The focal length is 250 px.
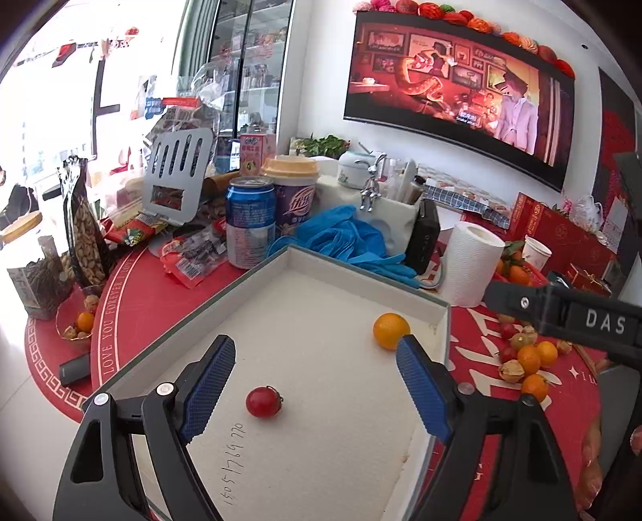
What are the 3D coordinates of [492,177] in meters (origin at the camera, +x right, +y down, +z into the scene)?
(1.361, -0.737, 1.423)

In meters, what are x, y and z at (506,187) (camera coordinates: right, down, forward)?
(1.487, -0.670, 1.392)

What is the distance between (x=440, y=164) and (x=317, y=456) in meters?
1.98

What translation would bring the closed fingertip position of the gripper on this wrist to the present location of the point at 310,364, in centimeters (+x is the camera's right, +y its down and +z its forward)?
(-0.4, 4.3, 7.0)

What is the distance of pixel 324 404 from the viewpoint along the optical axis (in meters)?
0.17

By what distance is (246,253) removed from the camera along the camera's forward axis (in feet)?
0.96

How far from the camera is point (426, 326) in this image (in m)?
0.25

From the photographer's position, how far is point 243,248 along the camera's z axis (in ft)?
0.94

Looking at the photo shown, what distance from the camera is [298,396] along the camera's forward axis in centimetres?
17.3

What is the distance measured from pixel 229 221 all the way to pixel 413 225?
245 millimetres

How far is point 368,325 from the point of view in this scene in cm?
24.8

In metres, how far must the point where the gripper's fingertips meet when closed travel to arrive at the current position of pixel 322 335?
0.10

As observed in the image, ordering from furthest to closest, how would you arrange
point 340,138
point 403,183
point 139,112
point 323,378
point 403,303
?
point 139,112
point 340,138
point 403,183
point 403,303
point 323,378

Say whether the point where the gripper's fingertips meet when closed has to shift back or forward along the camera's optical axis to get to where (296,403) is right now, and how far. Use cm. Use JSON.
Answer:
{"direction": "forward", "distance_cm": 3.7}

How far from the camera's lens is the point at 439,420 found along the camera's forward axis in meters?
0.06

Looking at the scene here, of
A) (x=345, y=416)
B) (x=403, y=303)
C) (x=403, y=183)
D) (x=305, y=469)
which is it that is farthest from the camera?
(x=403, y=183)

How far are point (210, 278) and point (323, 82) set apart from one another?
6.816 ft

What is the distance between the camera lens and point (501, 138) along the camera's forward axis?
3.911 feet

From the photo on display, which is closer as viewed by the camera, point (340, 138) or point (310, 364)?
point (310, 364)

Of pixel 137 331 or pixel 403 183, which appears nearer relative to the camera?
pixel 137 331

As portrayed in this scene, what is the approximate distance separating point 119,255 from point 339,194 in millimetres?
362

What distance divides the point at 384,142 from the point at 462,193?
0.73m

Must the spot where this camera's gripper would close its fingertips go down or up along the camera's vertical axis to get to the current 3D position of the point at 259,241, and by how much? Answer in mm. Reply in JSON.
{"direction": "up", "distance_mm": 74}

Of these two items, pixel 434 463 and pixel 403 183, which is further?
pixel 403 183

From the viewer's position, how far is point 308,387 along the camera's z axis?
0.18 metres

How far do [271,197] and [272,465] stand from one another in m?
0.26

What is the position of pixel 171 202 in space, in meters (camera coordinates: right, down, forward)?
(-0.206, -0.102, 0.301)
